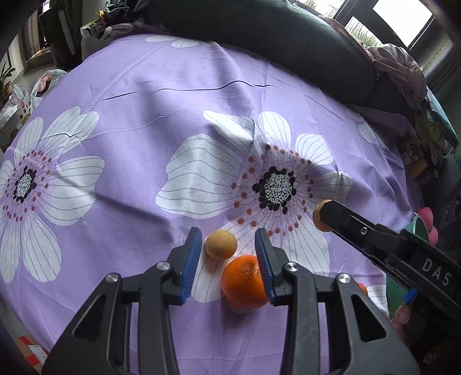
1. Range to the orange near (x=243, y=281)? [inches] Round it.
4 inches from the camera.
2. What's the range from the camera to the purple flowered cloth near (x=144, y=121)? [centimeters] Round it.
18 centimeters from the camera.
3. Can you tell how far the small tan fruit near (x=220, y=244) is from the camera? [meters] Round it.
0.13 meters or so.
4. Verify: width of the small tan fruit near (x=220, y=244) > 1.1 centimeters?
yes
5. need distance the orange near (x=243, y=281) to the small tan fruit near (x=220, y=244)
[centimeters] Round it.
About 4 centimeters apart.
